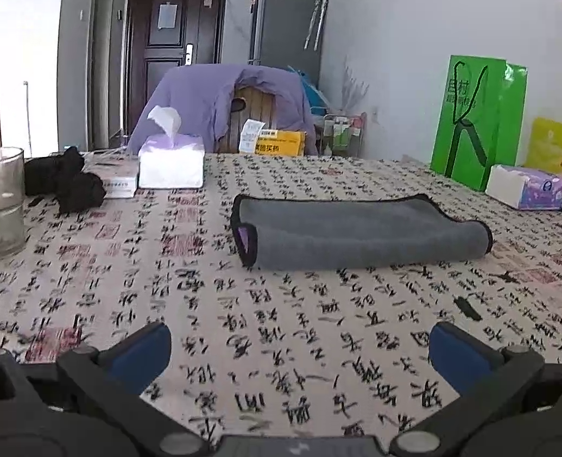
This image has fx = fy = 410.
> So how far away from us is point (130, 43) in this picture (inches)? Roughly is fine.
172 inches
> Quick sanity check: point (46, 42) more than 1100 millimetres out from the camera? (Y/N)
Y
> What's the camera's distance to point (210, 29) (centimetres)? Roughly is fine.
453 centimetres
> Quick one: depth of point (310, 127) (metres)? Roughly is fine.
1.27 metres
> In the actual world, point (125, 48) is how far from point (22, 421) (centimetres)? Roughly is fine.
522 centimetres
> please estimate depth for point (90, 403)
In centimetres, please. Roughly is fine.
7 centimetres
